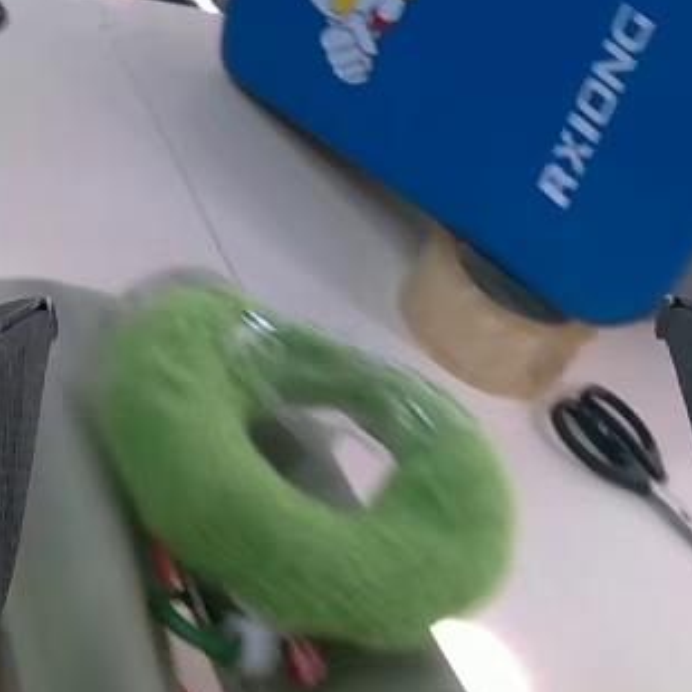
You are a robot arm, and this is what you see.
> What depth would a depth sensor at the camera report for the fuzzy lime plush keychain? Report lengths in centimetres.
16.1 centimeters or so.
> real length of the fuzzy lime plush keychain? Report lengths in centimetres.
Estimated 7.9 centimeters.
